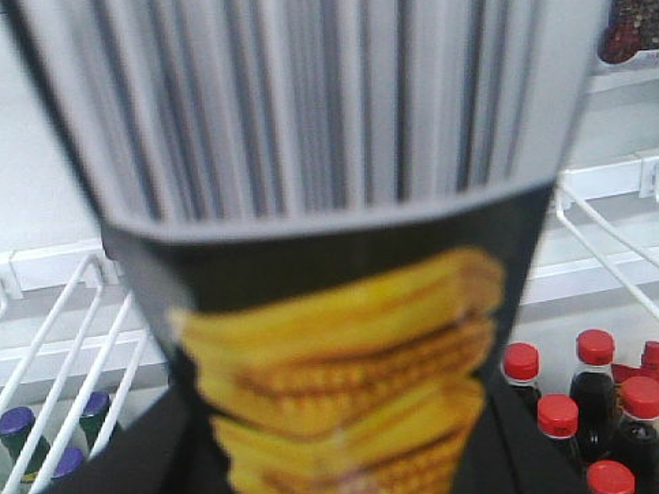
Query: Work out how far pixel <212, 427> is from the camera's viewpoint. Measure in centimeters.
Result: approx. 7.1 centimeters
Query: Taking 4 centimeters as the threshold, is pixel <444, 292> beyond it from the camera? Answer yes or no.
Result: yes
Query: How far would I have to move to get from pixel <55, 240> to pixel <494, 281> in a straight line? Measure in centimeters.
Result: approx. 54.2 centimeters
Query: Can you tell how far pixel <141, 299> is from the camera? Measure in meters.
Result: approx. 0.069 meters
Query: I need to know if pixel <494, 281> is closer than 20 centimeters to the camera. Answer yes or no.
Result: yes
